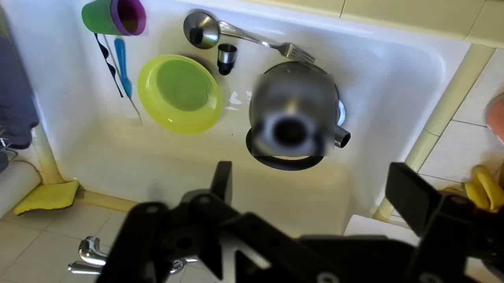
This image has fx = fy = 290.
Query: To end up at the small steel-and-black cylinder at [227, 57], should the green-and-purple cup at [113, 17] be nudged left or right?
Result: right
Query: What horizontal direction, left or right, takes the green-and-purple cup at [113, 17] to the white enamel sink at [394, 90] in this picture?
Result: right
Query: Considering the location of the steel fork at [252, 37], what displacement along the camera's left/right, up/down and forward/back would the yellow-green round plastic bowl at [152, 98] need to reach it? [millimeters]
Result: right: 222; up: 104; back: 84
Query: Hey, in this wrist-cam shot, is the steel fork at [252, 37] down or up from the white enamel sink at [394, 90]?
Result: up
